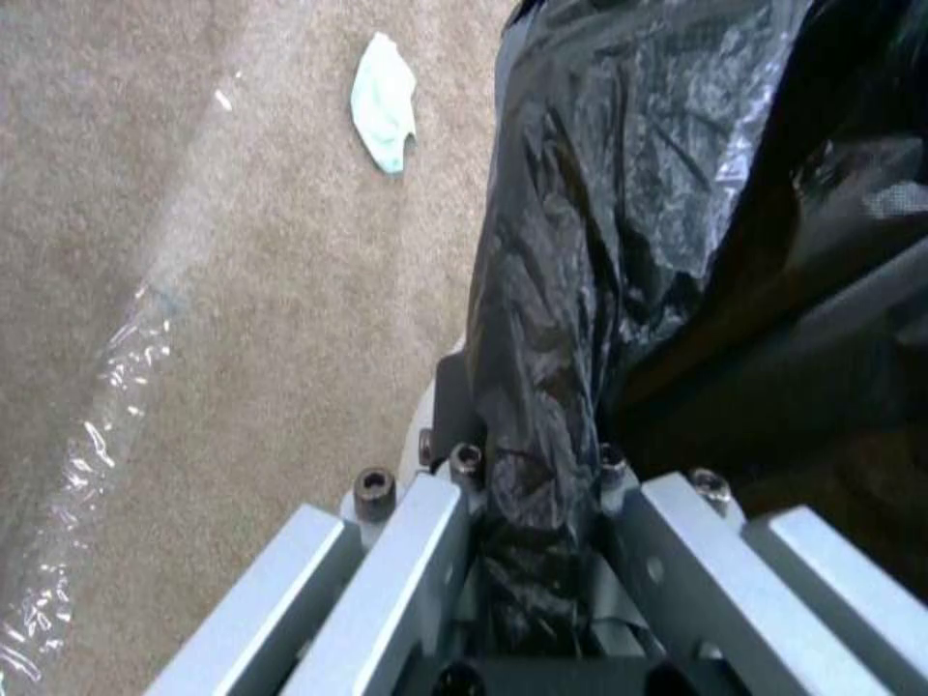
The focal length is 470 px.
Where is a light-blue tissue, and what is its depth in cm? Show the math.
Pixel: (386, 102)
Opposite edges: (349, 103), (412, 103)
Size in the image = 412 - 349 = 63 px
True size ≈ 7.2 cm
Depth = focal length * true size / size in the image = 470 * 7.2 / 63 = 53.7 cm
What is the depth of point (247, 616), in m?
0.07
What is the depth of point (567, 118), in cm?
9.8
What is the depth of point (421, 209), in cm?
52.8
